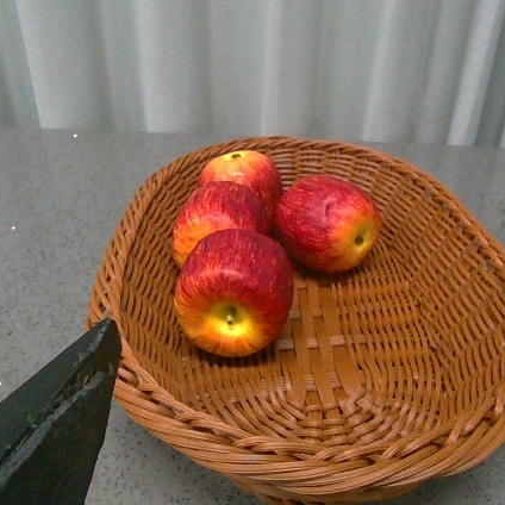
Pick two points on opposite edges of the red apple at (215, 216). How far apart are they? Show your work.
Actual size ≈ 6.3 cm
Opposite edges: (173, 232), (260, 200)
Apparent size = sqrt((260 - 173)^2 + (232 - 200)^2) = 93 px
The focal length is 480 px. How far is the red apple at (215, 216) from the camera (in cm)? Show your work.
Distance from the camera = focal length * actual size / apparent size = 480 * 6.3 / 93 = 32.5 cm
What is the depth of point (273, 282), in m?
0.25
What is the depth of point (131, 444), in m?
0.24
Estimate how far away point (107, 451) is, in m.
0.24
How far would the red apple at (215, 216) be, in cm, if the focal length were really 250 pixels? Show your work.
Distance from the camera = focal length * actual size / apparent size = 250 * 6.3 / 93 = 16.9 cm
